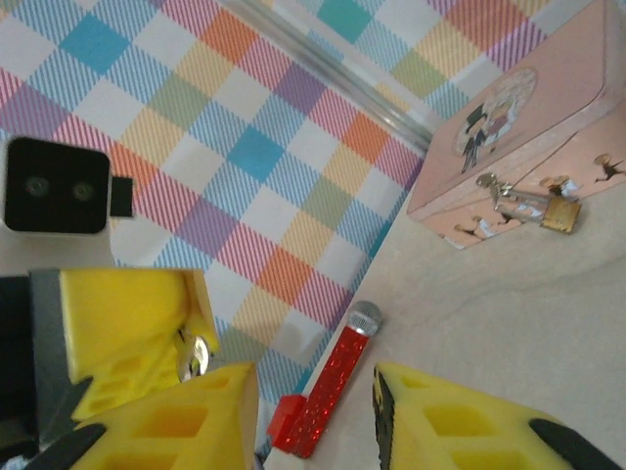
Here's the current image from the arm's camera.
### Is nudging the key @ (x=193, y=357) to the right in the camera frame the way to close the gap between it and the gripper?
Yes.

### Sliding the camera sideways to centre the brass padlock @ (x=559, y=216), which way should it move, right or left?
Right.

### When the brass padlock @ (x=559, y=216) is spotted before the key @ (x=193, y=357) during a straight side-to-side glance across the photo, toward which side, left or right, is the glance moving?
Left.

### After mirroring the image top-to-bottom, which would appear higher, the brass padlock @ (x=559, y=216) or the key @ (x=193, y=357)?
The key.

### If a gradient fades the image to black at its top edge, which of the key @ (x=193, y=357) or the brass padlock @ (x=559, y=216) would be dimmed more?
The brass padlock.

